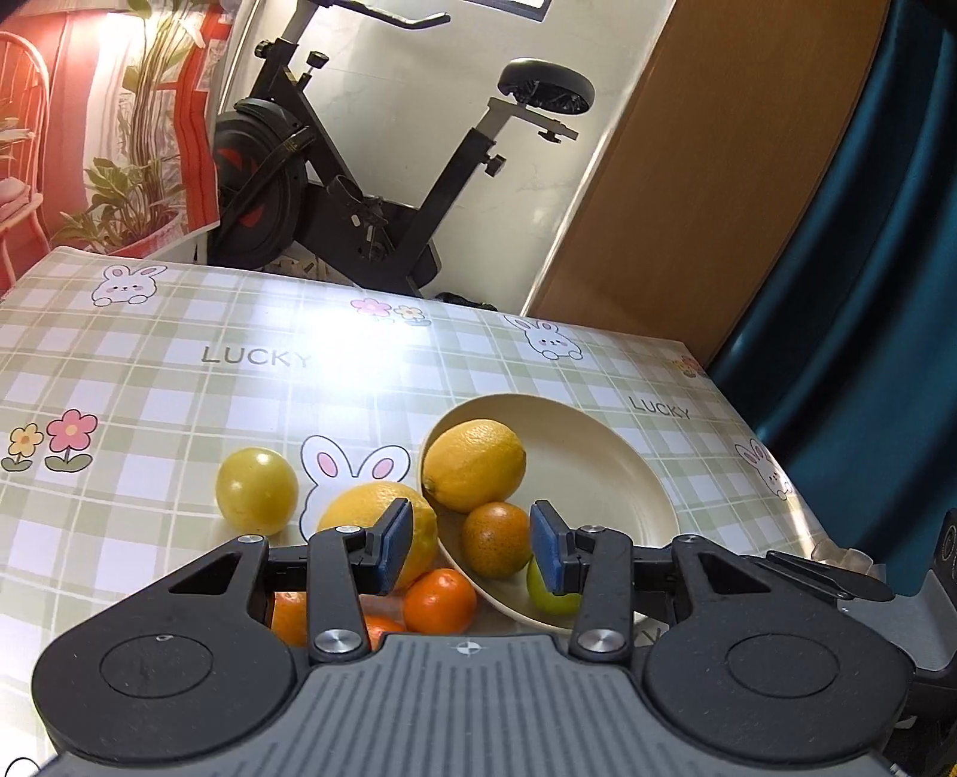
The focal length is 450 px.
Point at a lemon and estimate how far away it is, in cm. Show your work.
Location: (473, 465)
Edge pixels: (423, 482), (523, 448)
Apparent size = sqrt((523 - 423)^2 + (482 - 448)^2) = 106 px
Actual size: about 6.2 cm
Depth = focal length * actual size / apparent size = 450 * 6.2 / 106 = 26.3 cm
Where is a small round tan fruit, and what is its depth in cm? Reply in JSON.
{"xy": [496, 546], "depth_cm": 22.7}
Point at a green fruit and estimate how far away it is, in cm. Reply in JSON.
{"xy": [556, 605], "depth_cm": 22.0}
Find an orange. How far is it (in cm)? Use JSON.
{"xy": [440, 602], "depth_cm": 19.4}
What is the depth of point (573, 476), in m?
0.34
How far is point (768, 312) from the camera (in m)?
0.57
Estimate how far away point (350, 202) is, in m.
0.79
